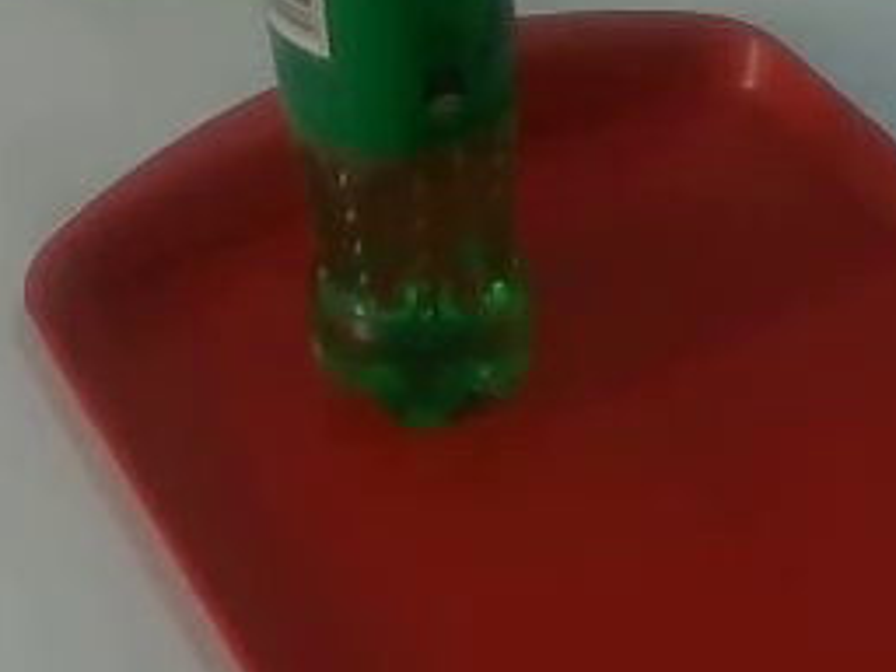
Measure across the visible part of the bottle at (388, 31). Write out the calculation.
Real size ≈ 5.6 cm
Opposite edges: (270, 38), (507, 25)
Size in pixels = √((507 - 270)² + (38 - 25)²) = 237 px
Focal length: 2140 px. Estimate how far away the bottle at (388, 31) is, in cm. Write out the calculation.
Distance = focal length · real size / size in pixels = 2140 · 5.6 / 237 = 50.6 cm
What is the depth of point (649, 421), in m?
0.593
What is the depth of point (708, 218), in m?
0.655
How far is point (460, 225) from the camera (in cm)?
54.6
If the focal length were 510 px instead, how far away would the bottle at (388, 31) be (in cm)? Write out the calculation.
Distance = focal length · real size / size in pixels = 510 · 5.6 / 237 = 12.1 cm
